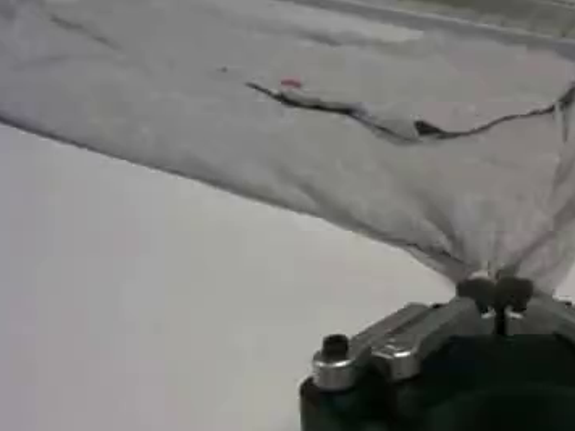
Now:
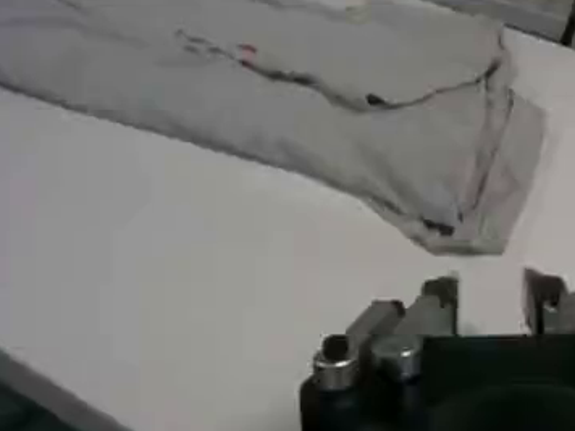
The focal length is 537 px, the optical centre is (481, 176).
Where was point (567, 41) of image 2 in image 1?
out of view
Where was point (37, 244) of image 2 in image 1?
out of view
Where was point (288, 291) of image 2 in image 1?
out of view
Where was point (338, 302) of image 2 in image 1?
out of view
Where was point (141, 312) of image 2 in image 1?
out of view
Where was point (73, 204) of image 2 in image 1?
out of view
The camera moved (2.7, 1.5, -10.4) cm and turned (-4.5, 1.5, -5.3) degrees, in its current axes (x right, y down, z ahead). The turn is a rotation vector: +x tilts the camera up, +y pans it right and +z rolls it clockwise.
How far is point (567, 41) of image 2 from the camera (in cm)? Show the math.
Same point in image 1: out of view, so can't triangulate
Depth by eye ≈ 93.0 cm
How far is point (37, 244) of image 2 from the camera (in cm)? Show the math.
Same point in image 1: out of view, so can't triangulate
Depth by eye ≈ 24.9 cm
